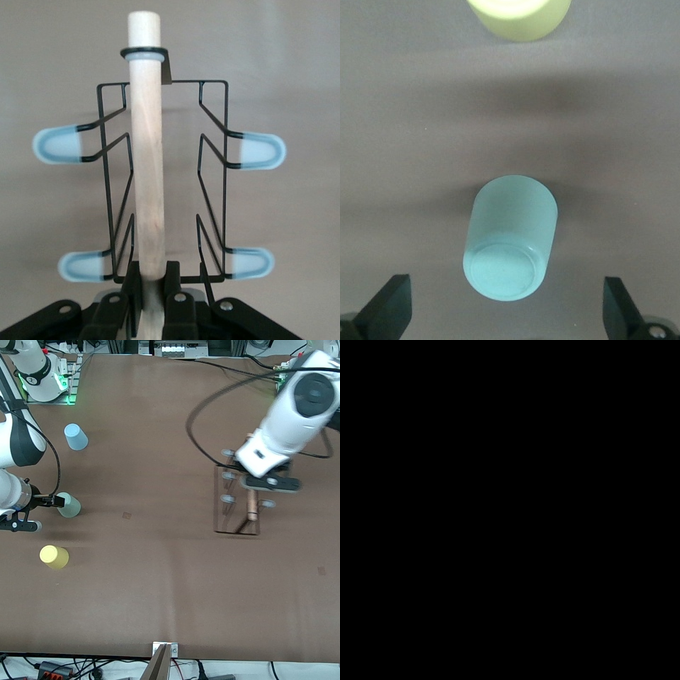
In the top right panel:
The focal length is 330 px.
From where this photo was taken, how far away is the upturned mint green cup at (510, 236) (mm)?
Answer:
~214 mm
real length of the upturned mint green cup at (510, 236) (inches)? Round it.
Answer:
~4 in
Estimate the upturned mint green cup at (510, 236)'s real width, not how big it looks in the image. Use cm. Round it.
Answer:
~6 cm
